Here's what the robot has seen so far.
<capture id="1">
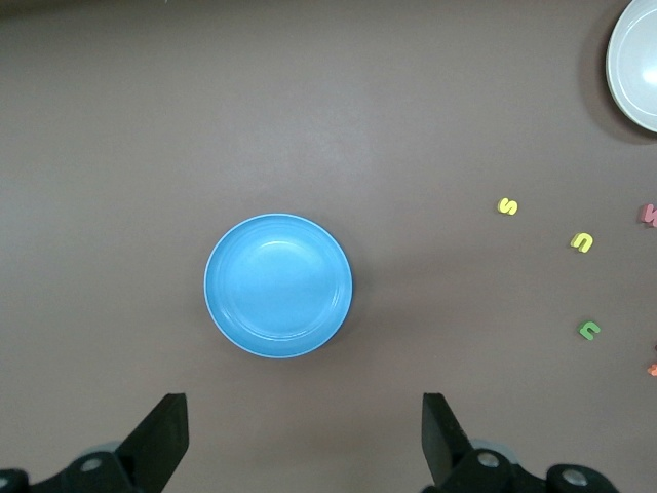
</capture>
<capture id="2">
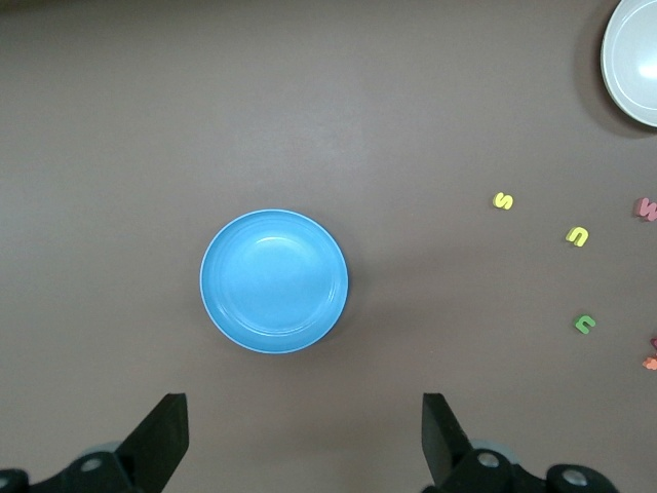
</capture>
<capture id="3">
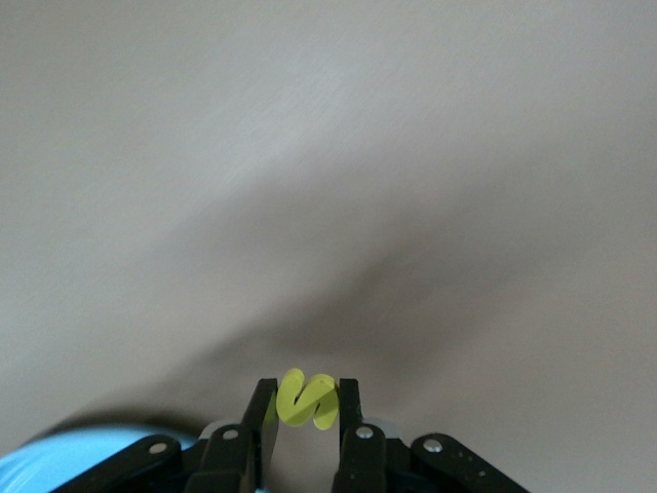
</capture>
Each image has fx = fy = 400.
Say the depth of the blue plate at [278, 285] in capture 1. 21.6 in
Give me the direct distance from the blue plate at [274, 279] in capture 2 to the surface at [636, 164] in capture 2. 20.8 in
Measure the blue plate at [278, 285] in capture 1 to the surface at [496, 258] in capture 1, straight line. 12.1 in
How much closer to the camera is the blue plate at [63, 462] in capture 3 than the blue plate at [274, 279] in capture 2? 13.2 in
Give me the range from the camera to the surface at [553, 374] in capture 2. 22.9 in
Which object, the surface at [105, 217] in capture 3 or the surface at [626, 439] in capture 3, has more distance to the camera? The surface at [626, 439] in capture 3
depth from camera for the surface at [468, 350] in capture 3 8.9 in
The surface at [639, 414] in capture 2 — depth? 23.4 in
